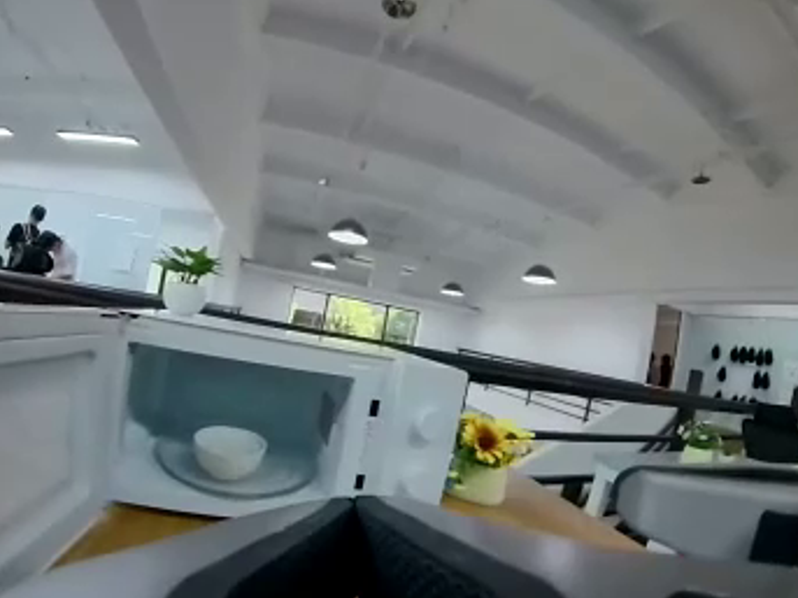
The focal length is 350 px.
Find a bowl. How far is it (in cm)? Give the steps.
Location: (226, 450)
Endpoints: (196, 454), (264, 454)
Span in the image = 264 - 196 = 68 px
Actual span ≈ 9.0 cm
Distance = focal length · actual span / span in the image = 350 · 9.0 / 68 = 46.3 cm
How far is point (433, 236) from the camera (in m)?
6.317
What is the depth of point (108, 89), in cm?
307.5
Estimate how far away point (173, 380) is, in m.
0.612
